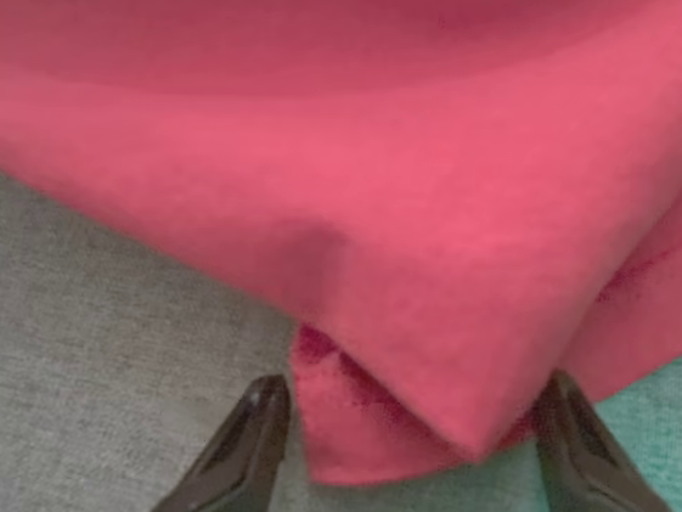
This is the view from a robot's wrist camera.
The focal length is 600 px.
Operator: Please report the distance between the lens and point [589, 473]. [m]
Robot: Approximately 0.074 m.
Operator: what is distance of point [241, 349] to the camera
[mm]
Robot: It's about 113 mm away.
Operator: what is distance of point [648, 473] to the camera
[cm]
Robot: It's about 8.7 cm away.
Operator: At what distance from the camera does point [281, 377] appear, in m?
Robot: The depth is 0.104 m.
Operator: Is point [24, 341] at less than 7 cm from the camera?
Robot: No
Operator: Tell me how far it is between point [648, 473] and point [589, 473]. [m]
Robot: Around 0.021 m.
